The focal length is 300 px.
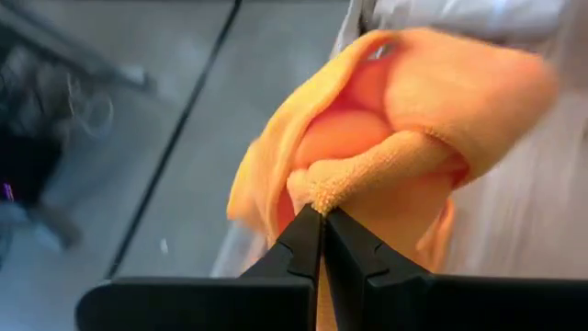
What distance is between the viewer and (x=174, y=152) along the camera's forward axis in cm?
196.9

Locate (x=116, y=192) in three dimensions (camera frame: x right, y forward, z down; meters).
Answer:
(-1.247, 2.049, 0.171)

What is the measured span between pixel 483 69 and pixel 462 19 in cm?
29.2

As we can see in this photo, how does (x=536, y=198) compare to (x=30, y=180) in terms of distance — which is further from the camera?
(x=30, y=180)

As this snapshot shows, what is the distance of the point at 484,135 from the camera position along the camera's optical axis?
0.377 ft

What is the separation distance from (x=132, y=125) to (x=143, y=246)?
93.7 cm

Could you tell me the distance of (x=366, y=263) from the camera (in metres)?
0.064

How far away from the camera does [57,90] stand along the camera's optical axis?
2.347 meters

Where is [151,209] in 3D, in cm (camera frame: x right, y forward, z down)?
(-92.7, 189.5, 26.4)

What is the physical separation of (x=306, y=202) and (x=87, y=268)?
2.365 metres

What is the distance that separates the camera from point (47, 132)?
7.614 feet

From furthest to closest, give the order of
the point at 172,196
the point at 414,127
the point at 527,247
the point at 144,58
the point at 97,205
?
1. the point at 144,58
2. the point at 97,205
3. the point at 172,196
4. the point at 527,247
5. the point at 414,127

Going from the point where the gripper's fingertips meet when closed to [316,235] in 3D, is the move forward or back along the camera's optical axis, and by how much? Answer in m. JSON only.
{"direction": "back", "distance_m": 0.032}

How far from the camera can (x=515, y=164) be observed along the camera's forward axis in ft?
1.088

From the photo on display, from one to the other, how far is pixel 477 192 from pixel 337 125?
0.952ft

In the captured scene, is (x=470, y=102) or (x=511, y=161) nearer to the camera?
(x=470, y=102)

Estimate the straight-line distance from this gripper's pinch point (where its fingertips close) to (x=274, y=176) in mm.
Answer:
31

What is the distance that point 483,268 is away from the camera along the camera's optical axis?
1.030 ft

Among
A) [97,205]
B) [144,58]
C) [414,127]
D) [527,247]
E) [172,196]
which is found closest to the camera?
[414,127]

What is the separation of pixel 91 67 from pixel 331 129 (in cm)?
271.9

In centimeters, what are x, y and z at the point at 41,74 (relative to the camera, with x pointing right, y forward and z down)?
(-193.6, 224.1, -71.4)

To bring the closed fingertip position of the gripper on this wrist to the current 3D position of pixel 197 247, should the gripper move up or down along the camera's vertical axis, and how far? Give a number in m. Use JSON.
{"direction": "down", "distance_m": 0.426}

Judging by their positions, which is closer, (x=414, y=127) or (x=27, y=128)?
(x=414, y=127)

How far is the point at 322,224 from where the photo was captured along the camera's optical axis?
88 millimetres

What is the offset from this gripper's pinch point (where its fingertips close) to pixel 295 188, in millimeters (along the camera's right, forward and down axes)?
(-10, 5, -11)

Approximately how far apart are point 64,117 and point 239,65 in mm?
1638

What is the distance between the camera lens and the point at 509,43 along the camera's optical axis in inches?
14.28
